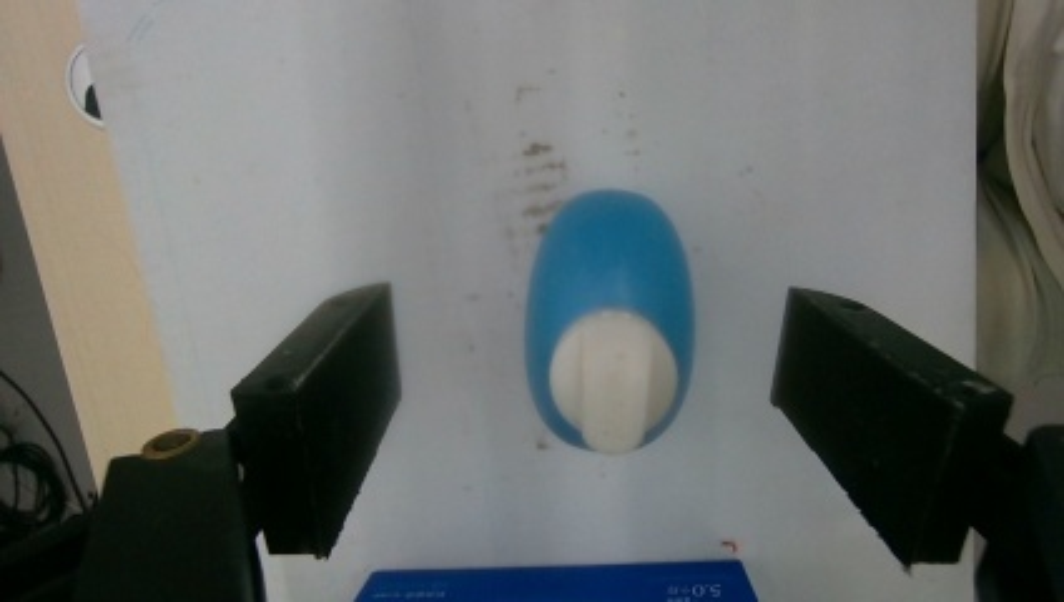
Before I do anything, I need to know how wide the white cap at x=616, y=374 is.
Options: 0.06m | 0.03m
0.03m
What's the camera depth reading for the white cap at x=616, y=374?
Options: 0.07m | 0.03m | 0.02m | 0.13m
0.13m
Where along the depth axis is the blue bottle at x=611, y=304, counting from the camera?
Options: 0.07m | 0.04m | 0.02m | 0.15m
0.15m
